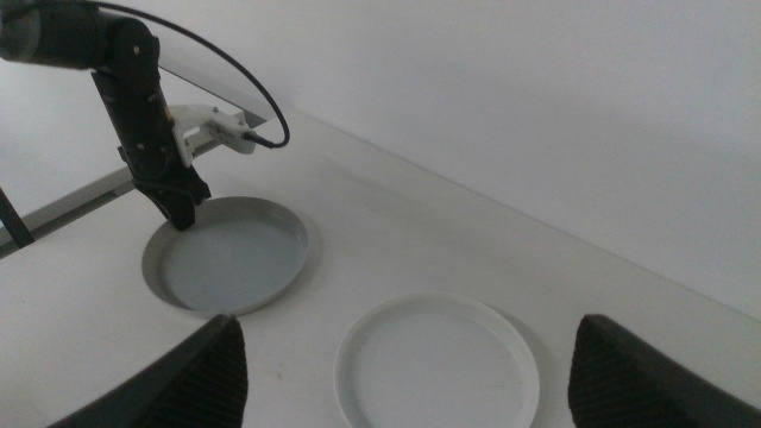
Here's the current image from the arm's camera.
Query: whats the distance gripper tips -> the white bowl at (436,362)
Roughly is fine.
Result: Roughly 17 in.
